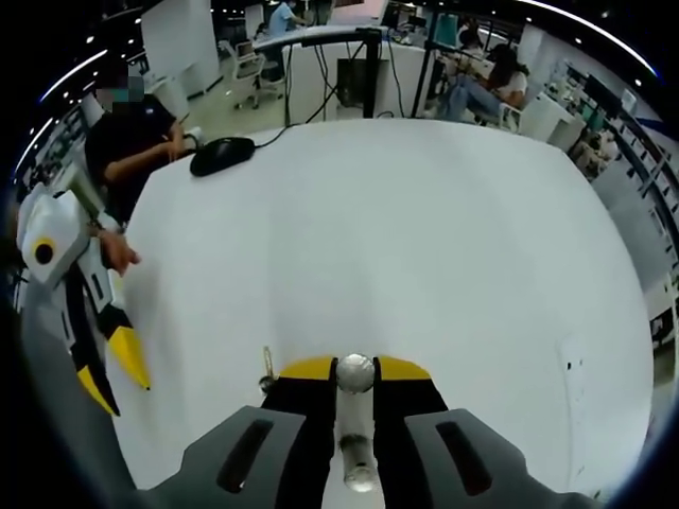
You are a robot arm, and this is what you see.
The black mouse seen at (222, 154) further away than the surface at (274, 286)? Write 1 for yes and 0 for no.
1
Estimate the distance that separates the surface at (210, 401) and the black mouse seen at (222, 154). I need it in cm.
About 31.4cm.
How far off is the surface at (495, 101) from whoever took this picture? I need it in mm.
It's about 1103mm away.
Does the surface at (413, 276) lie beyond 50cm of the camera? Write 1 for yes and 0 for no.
0
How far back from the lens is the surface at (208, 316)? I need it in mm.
It's about 181mm away.
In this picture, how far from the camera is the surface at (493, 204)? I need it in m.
Around 0.264m.
